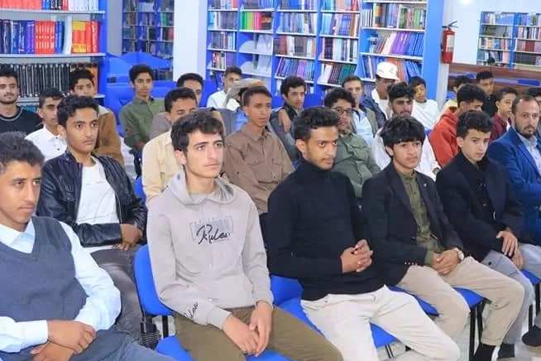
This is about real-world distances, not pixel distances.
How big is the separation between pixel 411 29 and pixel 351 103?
3368 mm

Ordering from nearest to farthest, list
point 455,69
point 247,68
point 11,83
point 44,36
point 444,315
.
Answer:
1. point 444,315
2. point 11,83
3. point 44,36
4. point 247,68
5. point 455,69

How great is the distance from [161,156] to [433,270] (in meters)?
1.56

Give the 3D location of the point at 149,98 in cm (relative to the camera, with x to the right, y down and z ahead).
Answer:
(-105, -71, 548)

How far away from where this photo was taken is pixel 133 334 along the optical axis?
260cm

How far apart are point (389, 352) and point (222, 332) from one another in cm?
107

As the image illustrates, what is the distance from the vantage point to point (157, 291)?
85.8 inches

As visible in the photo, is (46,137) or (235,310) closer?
(235,310)

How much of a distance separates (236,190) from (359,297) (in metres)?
0.64

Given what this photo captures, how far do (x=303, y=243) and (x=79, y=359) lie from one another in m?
1.01

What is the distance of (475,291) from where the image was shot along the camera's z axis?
9.29 ft

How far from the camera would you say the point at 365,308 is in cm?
246

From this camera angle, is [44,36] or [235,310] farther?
[44,36]

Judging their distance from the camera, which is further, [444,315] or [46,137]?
[46,137]

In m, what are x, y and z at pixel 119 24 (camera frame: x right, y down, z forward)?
(-3.75, -3.88, 15.65)

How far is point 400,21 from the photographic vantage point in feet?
24.4

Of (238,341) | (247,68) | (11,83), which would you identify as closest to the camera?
(238,341)

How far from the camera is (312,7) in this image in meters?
8.72

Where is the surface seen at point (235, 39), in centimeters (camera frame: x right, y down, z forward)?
(-56, -227, 1010)

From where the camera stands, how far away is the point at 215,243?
225cm

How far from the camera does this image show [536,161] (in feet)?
11.9

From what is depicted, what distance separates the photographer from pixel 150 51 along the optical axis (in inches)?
571

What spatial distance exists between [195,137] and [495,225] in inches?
66.2
